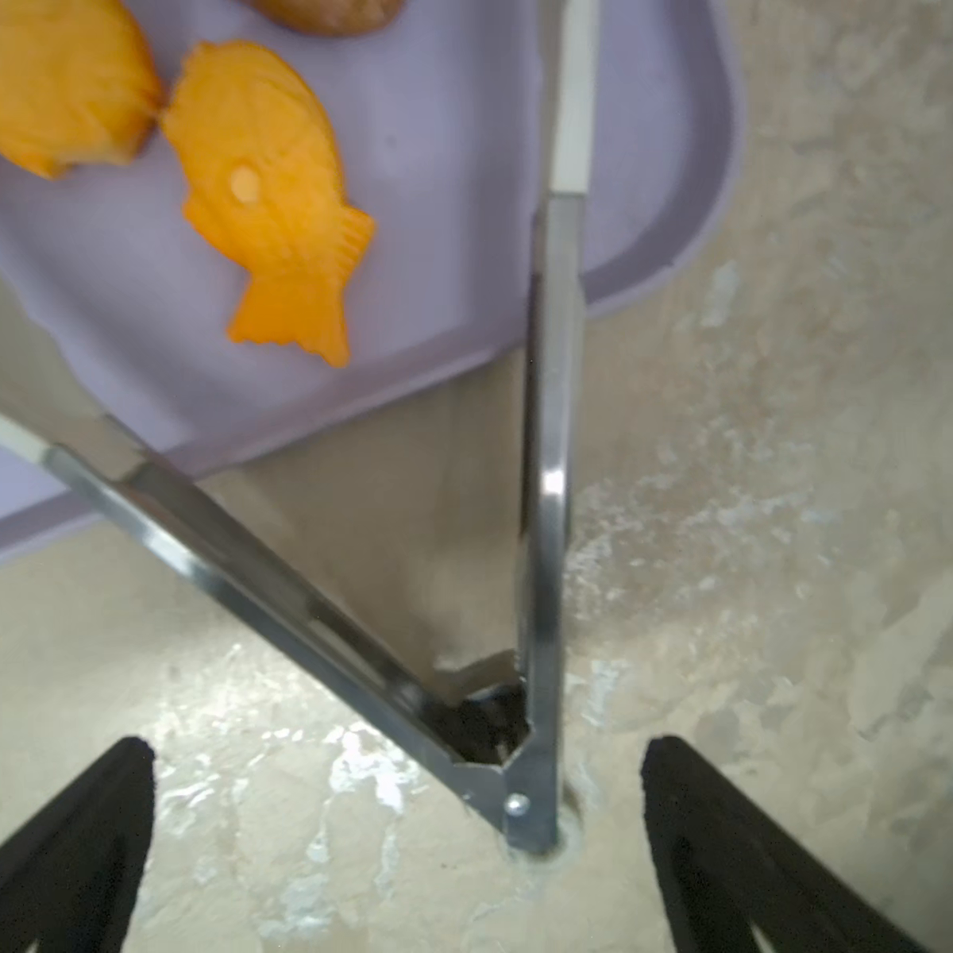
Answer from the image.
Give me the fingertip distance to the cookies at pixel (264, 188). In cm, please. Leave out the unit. 11.1
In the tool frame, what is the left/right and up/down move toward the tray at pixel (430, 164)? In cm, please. right by 0.6 / up by 9.2
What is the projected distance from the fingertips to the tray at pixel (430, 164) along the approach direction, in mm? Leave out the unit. 83
